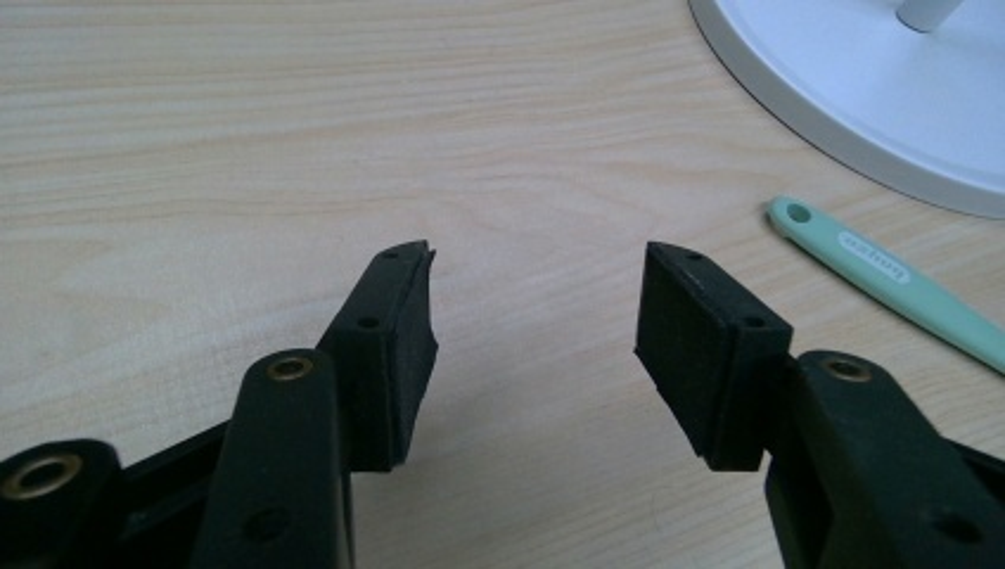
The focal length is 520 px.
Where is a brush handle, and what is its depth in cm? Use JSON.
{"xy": [847, 252], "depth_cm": 16.2}
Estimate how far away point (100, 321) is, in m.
0.12
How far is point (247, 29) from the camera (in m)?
0.18
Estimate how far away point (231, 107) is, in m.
0.16
